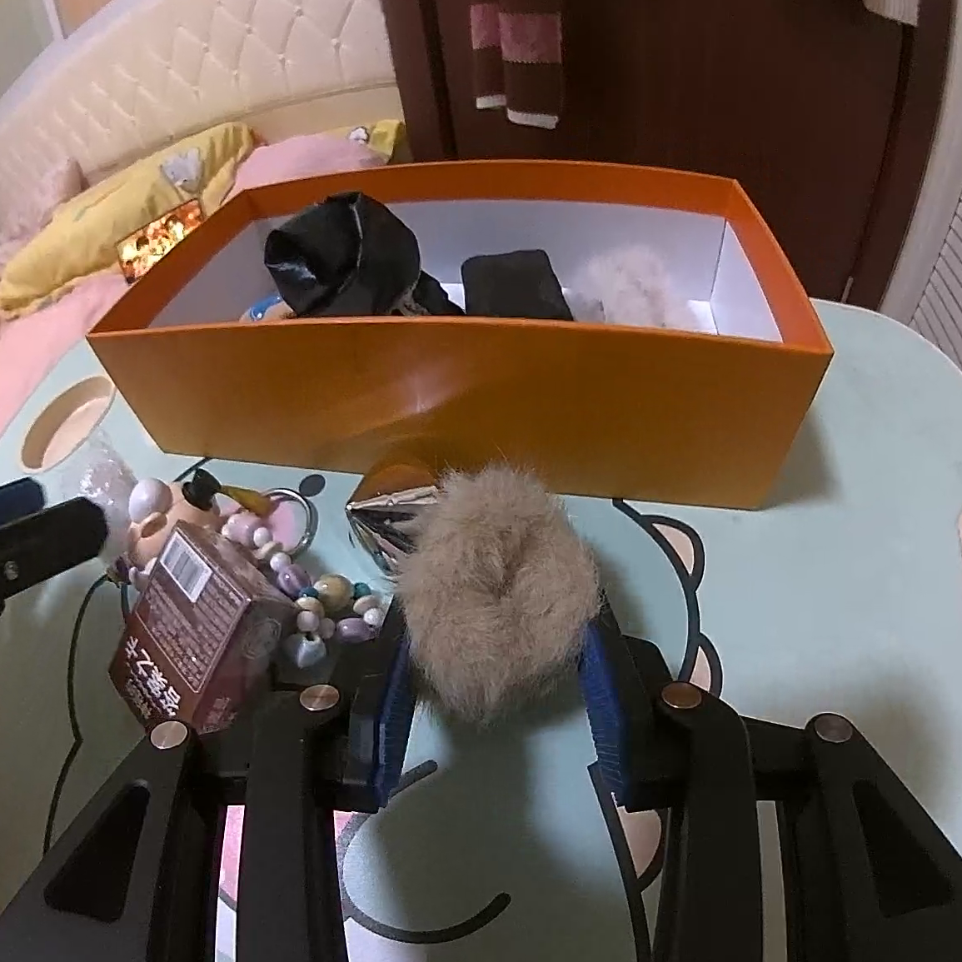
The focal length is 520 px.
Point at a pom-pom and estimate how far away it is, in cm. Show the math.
Location: (499, 610)
Edge pixels: (405, 615), (597, 567)
Apparent span = √((597 − 405)² + (615 − 567)²) = 198 px
Real span ≈ 4.2 cm
Depth = focal length × real span / apparent span = 520 × 4.2 / 198 = 11.0 cm
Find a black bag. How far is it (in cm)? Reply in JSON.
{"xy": [349, 261], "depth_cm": 15.6}
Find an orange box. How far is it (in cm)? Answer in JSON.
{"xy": [466, 402], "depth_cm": 13.7}
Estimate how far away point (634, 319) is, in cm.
17.2
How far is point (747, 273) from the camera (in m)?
0.170
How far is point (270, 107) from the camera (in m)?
0.676
